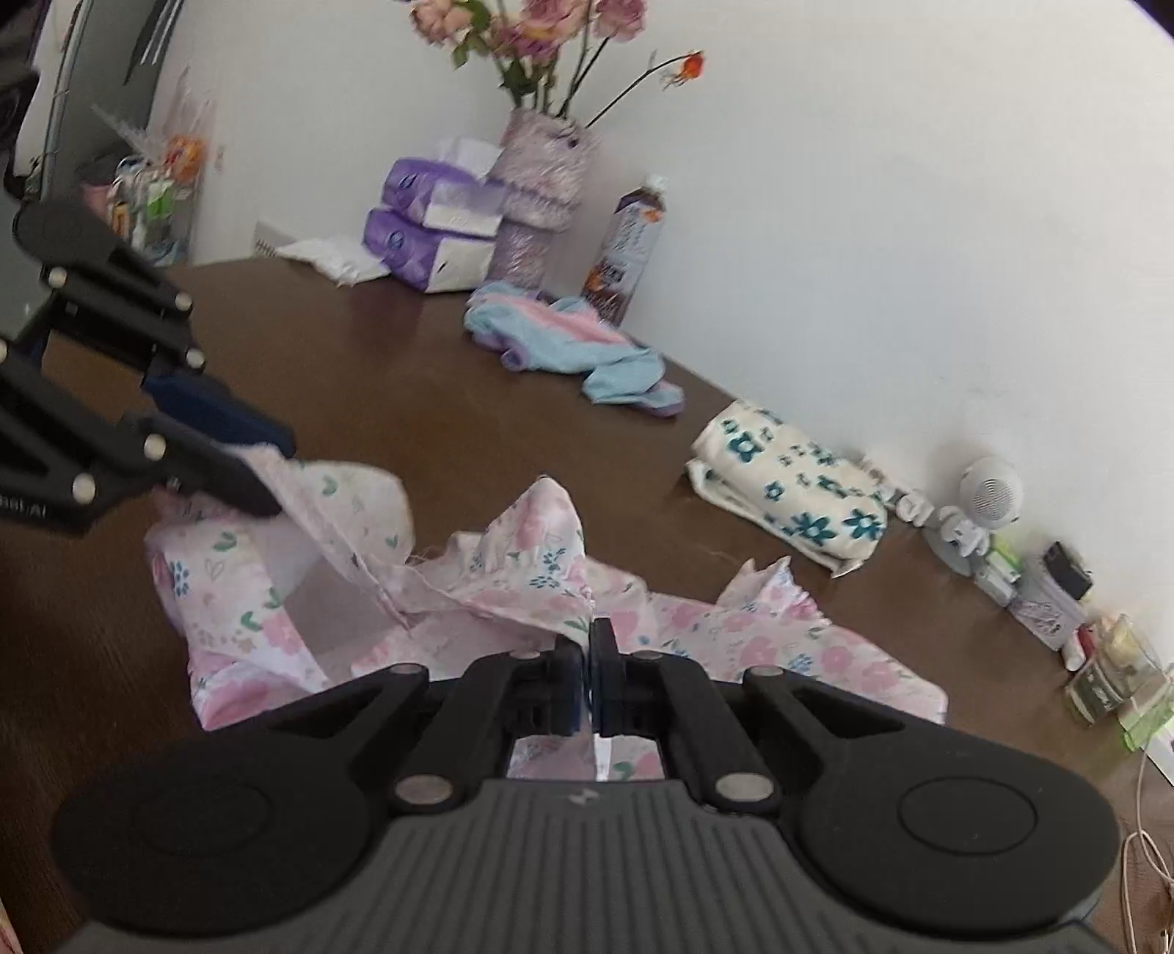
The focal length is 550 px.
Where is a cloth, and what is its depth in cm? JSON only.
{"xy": [564, 336], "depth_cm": 53.1}
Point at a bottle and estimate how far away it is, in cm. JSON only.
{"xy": [637, 220], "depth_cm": 59.2}
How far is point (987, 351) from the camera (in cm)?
49.3
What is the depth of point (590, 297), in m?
0.658
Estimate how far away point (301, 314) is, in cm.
43.3
